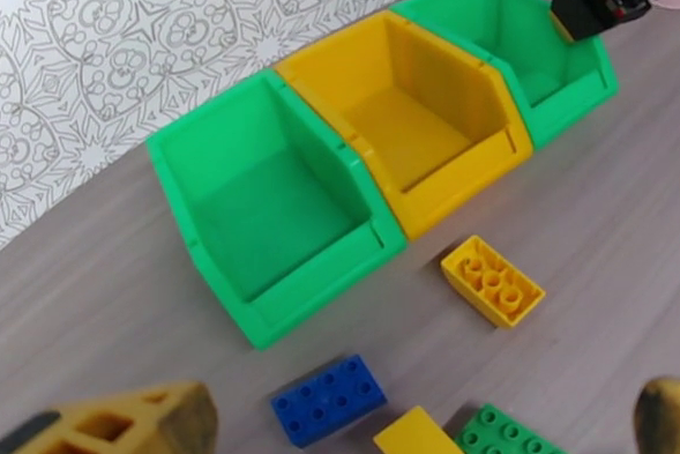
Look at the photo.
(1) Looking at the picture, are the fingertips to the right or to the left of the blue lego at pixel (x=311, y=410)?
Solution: right
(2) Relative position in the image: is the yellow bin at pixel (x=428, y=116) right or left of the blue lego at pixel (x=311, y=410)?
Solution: right
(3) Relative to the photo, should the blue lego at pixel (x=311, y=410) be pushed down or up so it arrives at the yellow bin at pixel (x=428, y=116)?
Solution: up
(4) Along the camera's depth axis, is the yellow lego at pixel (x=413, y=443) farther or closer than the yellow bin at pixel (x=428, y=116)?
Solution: closer
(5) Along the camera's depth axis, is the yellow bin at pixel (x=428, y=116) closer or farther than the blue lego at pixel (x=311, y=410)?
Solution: farther
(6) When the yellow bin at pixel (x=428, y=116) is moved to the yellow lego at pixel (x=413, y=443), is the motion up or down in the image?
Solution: down
